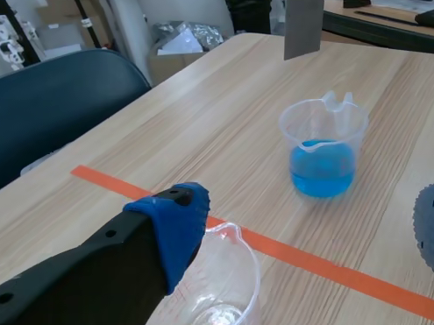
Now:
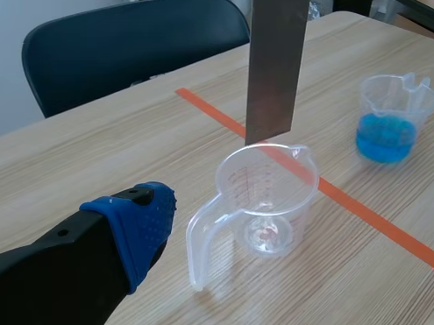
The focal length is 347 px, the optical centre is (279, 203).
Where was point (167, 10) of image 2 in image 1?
[39, 78]
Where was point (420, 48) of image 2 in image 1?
[330, 55]
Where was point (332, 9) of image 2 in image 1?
[233, 29]
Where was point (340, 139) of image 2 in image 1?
[274, 181]
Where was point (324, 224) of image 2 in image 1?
[283, 299]
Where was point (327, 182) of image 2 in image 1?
[272, 240]
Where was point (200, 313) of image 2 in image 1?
out of view
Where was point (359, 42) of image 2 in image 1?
[267, 63]
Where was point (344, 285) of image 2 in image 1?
out of view
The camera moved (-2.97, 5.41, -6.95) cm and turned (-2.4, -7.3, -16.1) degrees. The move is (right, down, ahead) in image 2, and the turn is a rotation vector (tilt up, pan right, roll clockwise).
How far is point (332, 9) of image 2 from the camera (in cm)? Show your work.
Match in image 1: (233, 29)
Lens distortion: small
Corrected for the turn = (233, 29) rotated by (2.4, 7.3, 16.1) degrees = (329, 11)
Disparity in x = 329 - 332 = -3 px, too small to triangulate
Depth ~ 249.0 cm
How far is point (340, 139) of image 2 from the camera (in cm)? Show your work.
Match in image 1: (274, 181)
Lens distortion: small
Corrected for the turn = (274, 181) rotated by (2.4, 7.3, 16.1) degrees = (326, 172)
Disparity in y = 172 - 139 = 33 px
Pixels from centre = 172 - 203 = -31 px
Depth = (focal length * move down - pixels from centre * move ahead) / disparity = (347 * 5.41 - (-31) * (-6.95)) / 33 = (1877.27 - 215.45) / 33 = 1661.82 / 33 = 50.4 cm
